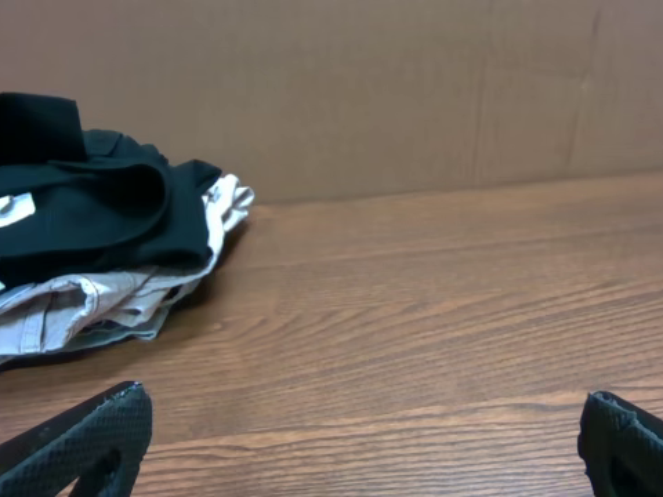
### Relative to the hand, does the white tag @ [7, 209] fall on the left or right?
Left, no doubt.

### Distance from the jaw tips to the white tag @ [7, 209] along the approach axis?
20.3 cm more.

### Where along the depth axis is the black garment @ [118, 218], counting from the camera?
The black garment @ [118, 218] sits about 31.3 cm away.

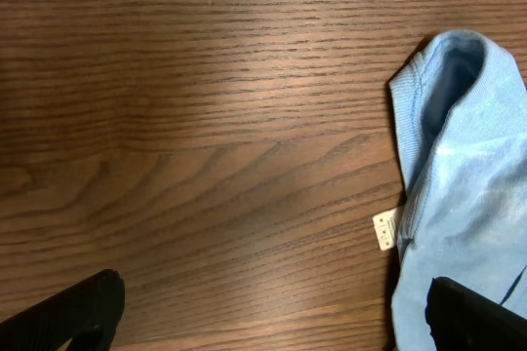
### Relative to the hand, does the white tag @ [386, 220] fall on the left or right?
Right, no doubt.

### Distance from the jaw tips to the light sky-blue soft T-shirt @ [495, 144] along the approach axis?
10.5 cm more.

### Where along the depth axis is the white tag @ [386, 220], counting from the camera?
The white tag @ [386, 220] sits about 20.7 cm away.

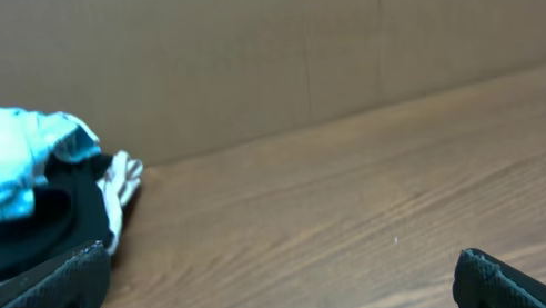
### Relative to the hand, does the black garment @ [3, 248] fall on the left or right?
Left, no doubt.

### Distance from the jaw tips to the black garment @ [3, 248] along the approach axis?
15.2 cm more.

